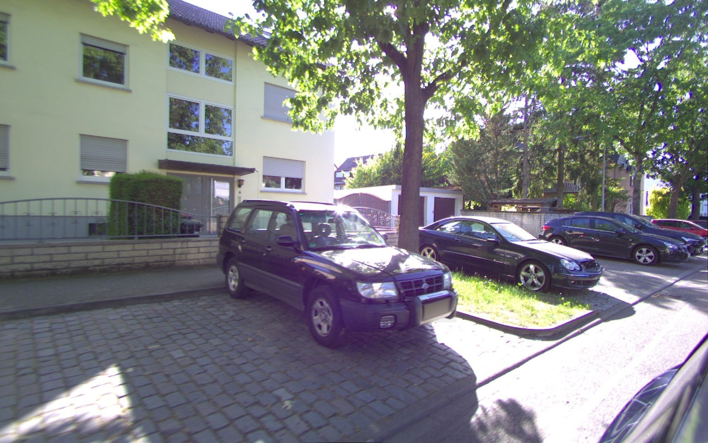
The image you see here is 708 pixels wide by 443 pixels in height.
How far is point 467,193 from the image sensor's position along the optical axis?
22.8 metres

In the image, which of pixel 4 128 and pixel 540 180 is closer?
pixel 4 128

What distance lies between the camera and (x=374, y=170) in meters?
28.6

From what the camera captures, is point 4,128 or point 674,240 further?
point 674,240

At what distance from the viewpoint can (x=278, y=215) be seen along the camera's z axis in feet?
17.3

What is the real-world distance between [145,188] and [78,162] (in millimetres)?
4894

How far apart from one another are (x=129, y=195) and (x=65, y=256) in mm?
1524

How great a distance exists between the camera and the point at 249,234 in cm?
586

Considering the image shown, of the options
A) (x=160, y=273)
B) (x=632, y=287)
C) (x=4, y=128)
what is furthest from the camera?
(x=4, y=128)

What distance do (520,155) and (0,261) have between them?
72.0 ft

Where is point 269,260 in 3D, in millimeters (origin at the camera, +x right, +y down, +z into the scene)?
(-1110, 572, 5092)

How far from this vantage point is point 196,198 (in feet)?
42.0

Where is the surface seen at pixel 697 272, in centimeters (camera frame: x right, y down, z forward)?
(1011, 154, 1063)

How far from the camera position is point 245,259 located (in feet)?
18.2

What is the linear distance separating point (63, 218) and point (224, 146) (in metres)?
5.84

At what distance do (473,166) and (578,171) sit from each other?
6449 millimetres

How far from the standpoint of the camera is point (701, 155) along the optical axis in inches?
910

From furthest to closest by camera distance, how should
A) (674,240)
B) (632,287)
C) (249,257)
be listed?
1. (674,240)
2. (632,287)
3. (249,257)

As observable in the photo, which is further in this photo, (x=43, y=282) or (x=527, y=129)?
(x=527, y=129)

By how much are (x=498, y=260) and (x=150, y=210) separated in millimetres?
7498

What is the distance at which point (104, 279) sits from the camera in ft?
21.1

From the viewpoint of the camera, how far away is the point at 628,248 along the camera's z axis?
12293mm

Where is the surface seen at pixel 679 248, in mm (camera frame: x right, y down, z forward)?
(10335, 928, 11461)
